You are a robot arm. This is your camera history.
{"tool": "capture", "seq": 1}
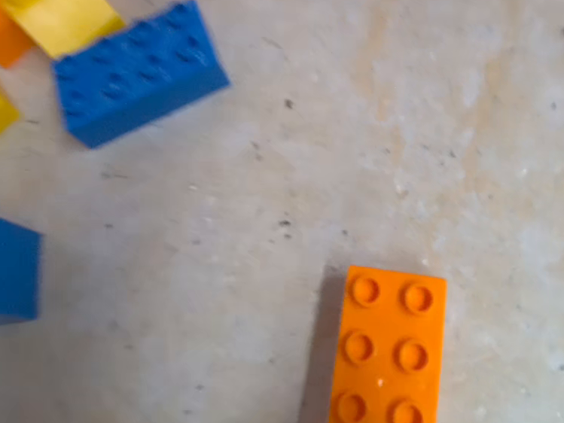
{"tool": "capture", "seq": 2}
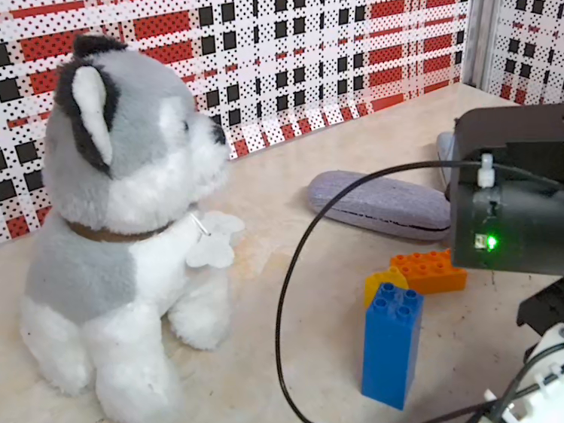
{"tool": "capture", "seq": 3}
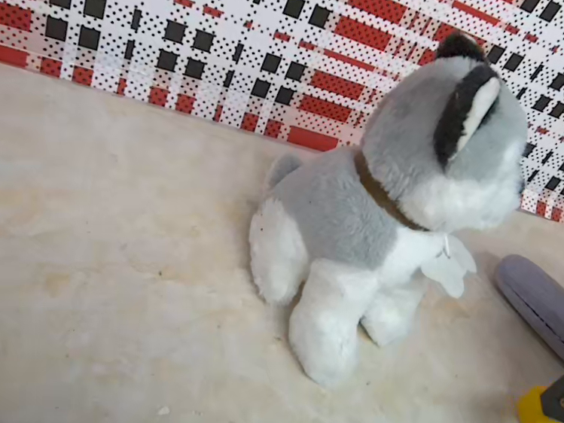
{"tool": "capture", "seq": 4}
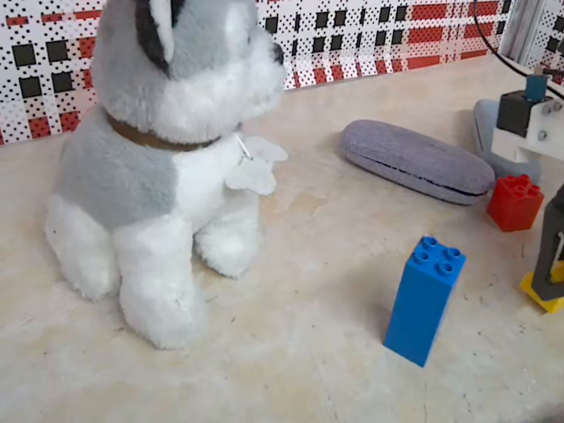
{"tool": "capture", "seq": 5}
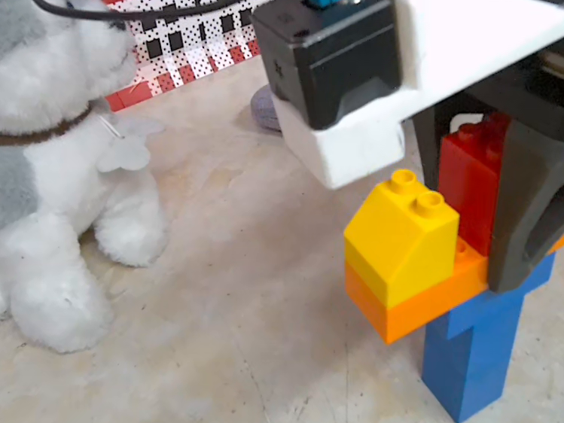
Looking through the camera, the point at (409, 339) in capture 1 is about 151 millimeters away.
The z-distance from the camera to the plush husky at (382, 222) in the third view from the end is 343 millimeters.
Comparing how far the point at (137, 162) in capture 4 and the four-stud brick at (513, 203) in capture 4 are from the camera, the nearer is the point at (137, 162) in capture 4.
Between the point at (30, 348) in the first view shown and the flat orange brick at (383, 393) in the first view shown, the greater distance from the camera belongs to the point at (30, 348) in the first view shown.
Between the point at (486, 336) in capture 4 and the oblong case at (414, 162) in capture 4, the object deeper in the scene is the oblong case at (414, 162) in capture 4.
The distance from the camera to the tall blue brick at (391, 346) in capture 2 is 341 millimeters.
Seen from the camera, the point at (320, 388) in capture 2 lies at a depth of 386 millimeters.
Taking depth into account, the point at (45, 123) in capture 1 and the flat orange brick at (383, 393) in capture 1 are 173 millimeters apart.
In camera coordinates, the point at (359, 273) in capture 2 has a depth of 485 millimeters.
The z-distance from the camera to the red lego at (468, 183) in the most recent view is 203 millimeters.
